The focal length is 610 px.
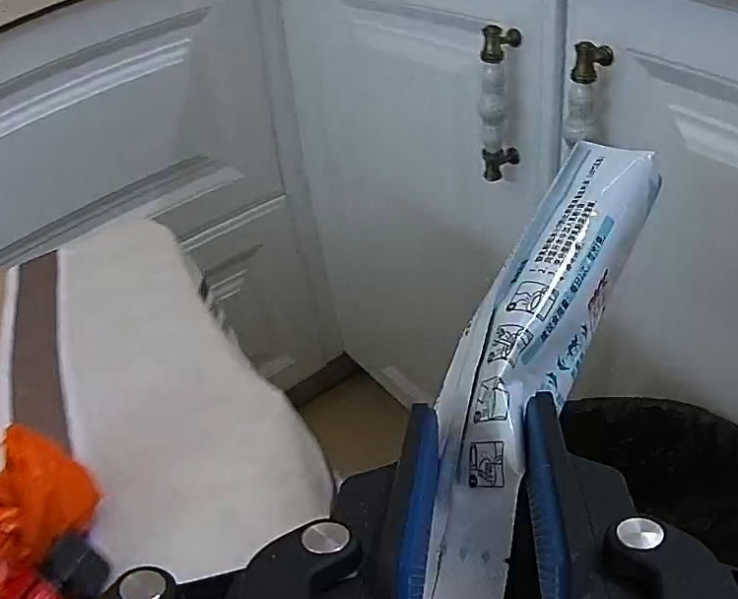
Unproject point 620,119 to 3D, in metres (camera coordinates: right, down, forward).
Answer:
(0.157, -0.115, 0.347)

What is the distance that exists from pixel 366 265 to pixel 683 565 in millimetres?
694

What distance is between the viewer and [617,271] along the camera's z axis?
141 millimetres

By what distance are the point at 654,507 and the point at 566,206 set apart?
39.1 centimetres

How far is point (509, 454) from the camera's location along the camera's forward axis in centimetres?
11.6

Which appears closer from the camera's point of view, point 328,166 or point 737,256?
point 737,256

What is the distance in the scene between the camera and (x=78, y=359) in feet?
0.856

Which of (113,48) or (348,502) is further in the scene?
(113,48)

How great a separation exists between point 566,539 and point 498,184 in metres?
0.422

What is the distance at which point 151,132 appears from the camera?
62.4 cm

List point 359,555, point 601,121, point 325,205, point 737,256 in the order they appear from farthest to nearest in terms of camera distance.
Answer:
point 325,205 → point 601,121 → point 737,256 → point 359,555

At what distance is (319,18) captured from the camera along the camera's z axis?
0.579 meters

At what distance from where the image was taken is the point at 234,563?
175mm

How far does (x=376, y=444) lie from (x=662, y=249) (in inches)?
24.80

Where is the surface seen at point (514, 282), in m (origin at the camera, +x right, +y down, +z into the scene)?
(0.033, -0.004, 0.133)

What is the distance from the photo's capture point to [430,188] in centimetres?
55.8

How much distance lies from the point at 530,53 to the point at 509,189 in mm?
120

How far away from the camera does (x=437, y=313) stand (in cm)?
66.2

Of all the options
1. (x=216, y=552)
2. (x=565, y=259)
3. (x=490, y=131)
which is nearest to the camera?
(x=565, y=259)

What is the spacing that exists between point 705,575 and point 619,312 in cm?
39.4

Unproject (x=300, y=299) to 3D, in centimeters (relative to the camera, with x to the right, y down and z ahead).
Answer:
(-10.1, 0.0, 88.2)

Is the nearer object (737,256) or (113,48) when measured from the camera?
(737,256)

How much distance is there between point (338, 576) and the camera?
77 millimetres
